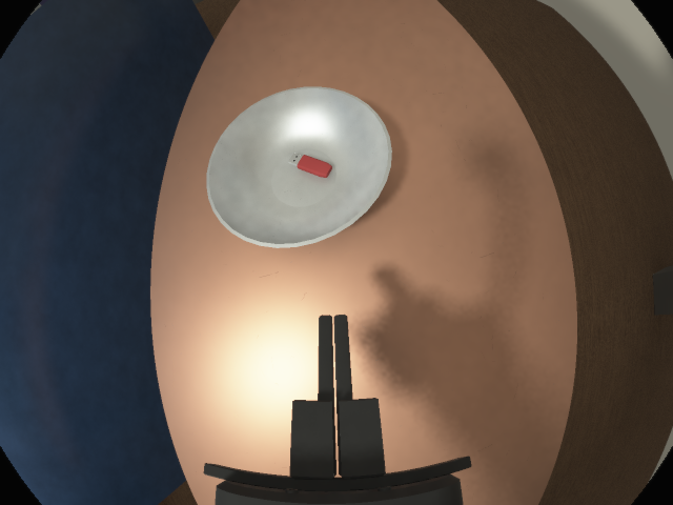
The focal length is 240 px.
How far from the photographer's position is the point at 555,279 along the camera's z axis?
0.629ft

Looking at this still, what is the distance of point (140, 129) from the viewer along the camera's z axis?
45.8 cm

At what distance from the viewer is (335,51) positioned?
0.920 ft

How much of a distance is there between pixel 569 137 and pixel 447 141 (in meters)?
1.702

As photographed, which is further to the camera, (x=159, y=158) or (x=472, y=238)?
(x=159, y=158)

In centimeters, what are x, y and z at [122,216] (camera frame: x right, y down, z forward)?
(-53.3, -9.0, 42.9)

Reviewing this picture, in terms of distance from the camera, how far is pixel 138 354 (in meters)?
0.427

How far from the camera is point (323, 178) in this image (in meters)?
0.233

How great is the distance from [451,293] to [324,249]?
126mm

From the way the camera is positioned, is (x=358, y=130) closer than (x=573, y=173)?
Yes

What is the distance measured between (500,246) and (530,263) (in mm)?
45

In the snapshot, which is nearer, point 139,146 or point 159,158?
point 139,146

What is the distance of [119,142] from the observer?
1.280ft

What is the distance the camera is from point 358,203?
7.98 inches

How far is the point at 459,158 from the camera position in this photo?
0.228 m

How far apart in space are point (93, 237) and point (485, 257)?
695 millimetres

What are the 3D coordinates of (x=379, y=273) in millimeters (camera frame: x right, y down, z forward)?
(38, 19, 215)
